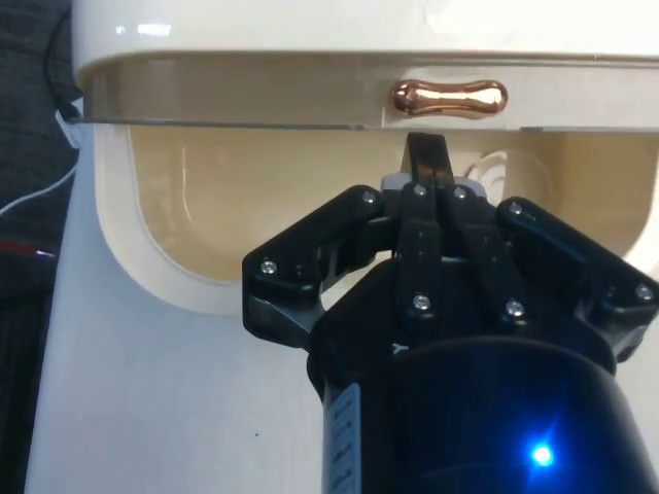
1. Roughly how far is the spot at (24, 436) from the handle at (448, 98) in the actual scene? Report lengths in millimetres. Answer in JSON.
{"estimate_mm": 1270}
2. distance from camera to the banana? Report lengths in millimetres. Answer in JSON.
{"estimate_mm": null}
